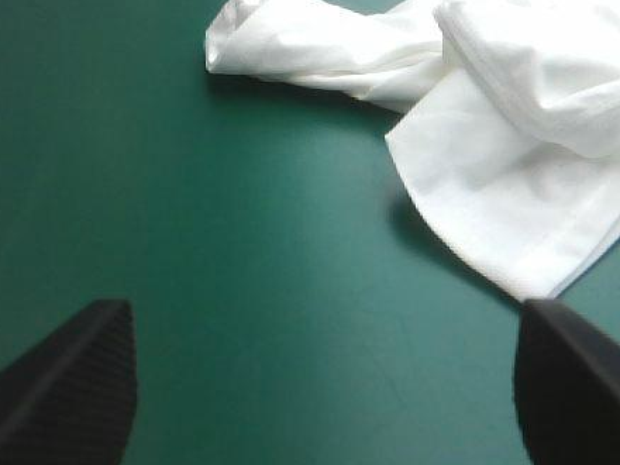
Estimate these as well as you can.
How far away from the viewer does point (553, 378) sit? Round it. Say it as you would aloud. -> Four inches
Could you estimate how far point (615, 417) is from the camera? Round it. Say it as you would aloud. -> Three inches
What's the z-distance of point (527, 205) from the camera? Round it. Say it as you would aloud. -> Twelve inches
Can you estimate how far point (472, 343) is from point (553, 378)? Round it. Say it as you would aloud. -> Six inches
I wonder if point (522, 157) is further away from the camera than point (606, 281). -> Yes
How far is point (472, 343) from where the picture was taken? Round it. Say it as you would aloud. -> Ten inches
